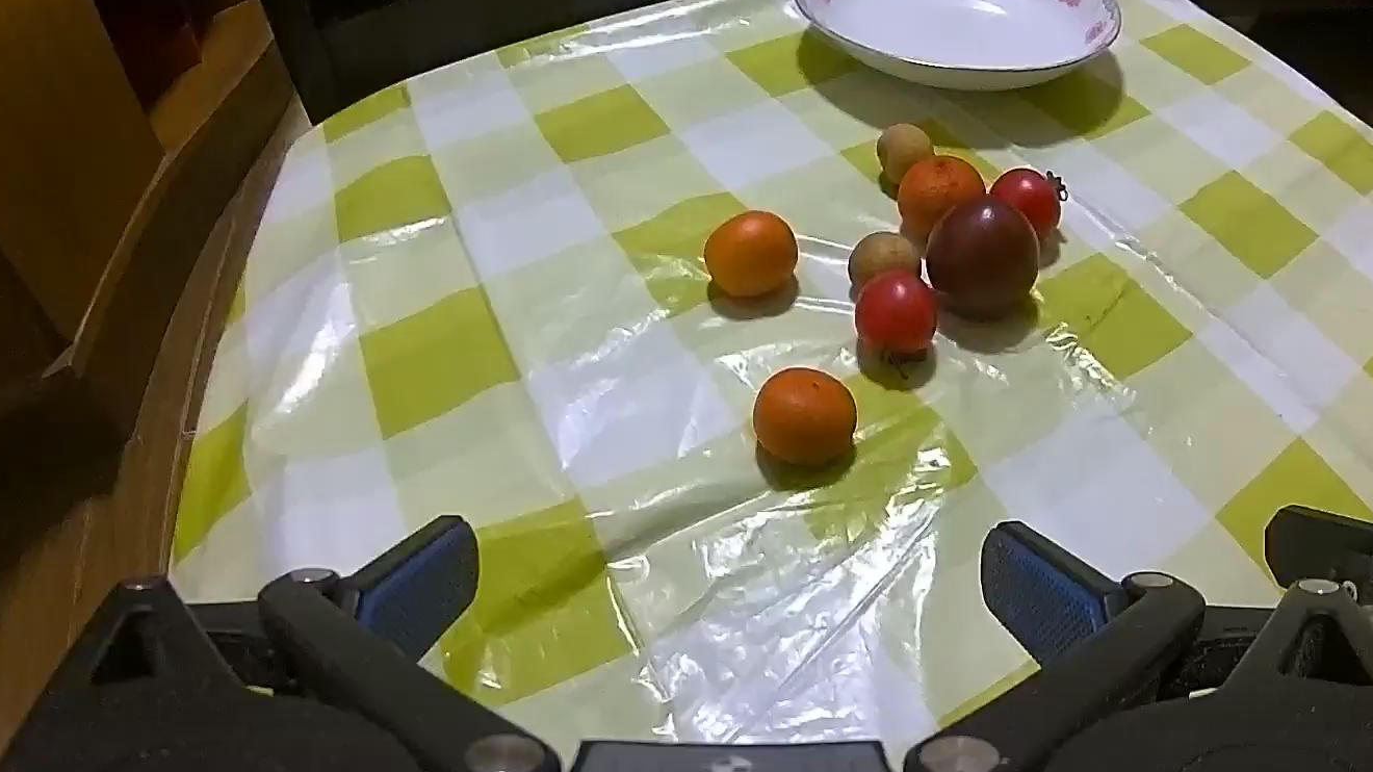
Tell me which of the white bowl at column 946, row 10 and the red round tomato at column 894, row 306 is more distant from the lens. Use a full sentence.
Ranking the white bowl at column 946, row 10 and the red round tomato at column 894, row 306 by depth, the farther comes out as the white bowl.
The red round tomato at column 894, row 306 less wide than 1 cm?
No.
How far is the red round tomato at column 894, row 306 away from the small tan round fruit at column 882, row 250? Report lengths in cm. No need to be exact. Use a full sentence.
distance from the red round tomato at column 894, row 306 to the small tan round fruit at column 882, row 250 is roughly 3 cm
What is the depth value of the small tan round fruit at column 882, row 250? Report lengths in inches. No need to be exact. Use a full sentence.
The z-distance from the camera to the small tan round fruit at column 882, row 250 is 10 in.
